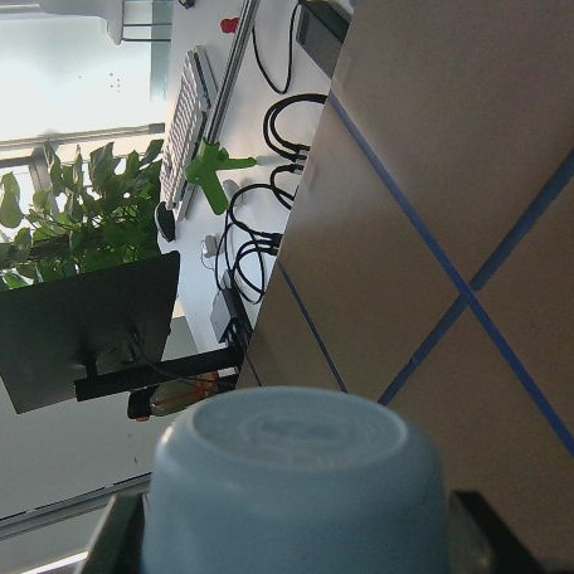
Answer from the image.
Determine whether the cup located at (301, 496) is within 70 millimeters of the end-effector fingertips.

Yes

